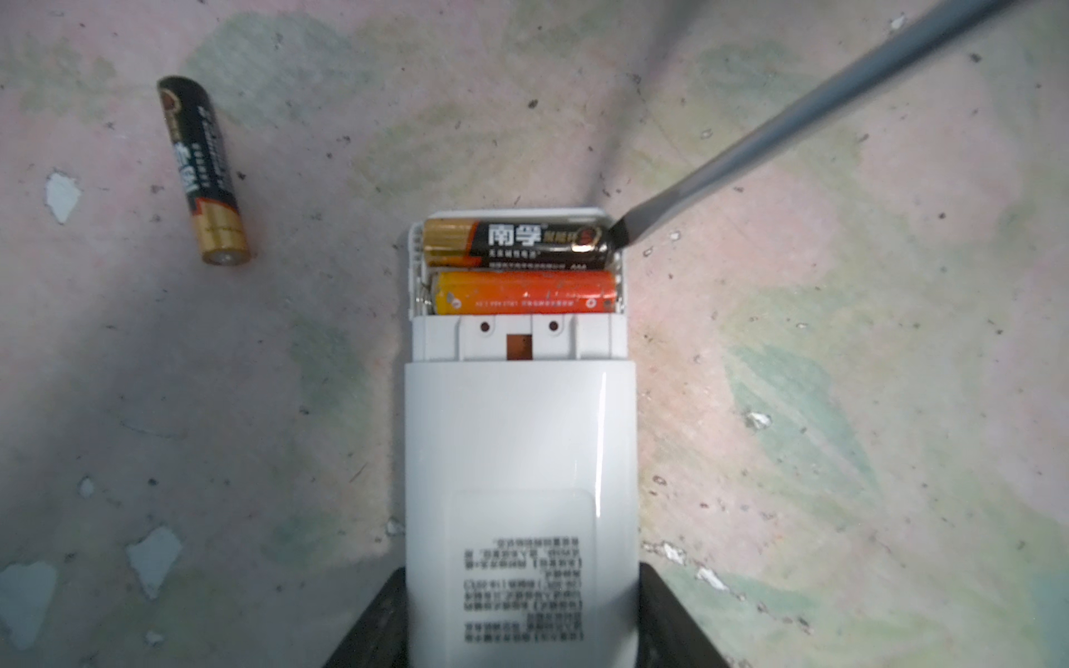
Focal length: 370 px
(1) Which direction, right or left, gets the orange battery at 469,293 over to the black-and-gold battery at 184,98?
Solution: left
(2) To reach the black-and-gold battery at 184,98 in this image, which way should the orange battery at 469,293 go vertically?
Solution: up
